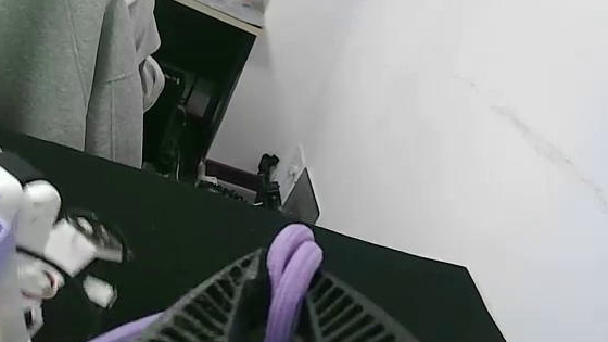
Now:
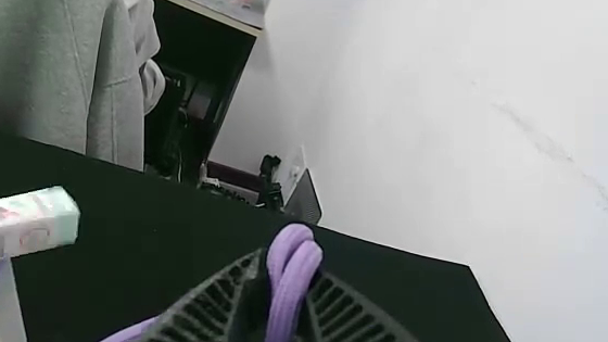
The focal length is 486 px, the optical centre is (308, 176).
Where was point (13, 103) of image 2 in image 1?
[12, 99]
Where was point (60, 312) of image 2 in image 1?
[56, 309]
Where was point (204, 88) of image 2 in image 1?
[203, 86]
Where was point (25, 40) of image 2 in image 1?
[24, 36]
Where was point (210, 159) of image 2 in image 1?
[208, 157]
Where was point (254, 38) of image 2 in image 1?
[254, 37]
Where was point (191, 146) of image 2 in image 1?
[189, 144]
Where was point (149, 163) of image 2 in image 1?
[147, 161]
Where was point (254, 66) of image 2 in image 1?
[254, 65]
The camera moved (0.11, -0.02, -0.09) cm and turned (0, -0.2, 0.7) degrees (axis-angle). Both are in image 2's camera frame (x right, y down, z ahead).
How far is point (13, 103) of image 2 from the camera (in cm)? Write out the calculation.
Match in image 1: (12, 99)
Lens distortion: small
With the camera's turn undone = (12, 99) rotated by (0, 0.2, -0.7) degrees = (13, 103)
Shift in x = 13 - 13 = 0 px, too small to triangulate
Estimated depth ~ 64.6 cm
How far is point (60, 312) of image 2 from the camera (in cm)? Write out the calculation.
Match in image 1: (56, 309)
Lens distortion: small
With the camera's turn undone = (56, 309) rotated by (0, 0.2, -0.7) degrees = (60, 312)
Shift in x = 60 - 60 = 0 px, too small to triangulate
Estimated depth ~ 40.7 cm
